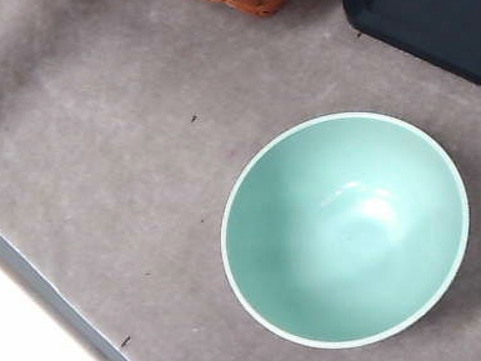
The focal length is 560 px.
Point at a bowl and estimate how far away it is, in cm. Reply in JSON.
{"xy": [347, 230], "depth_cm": 31.7}
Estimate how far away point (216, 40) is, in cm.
40.2
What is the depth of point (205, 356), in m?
0.34
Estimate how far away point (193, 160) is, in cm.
38.0
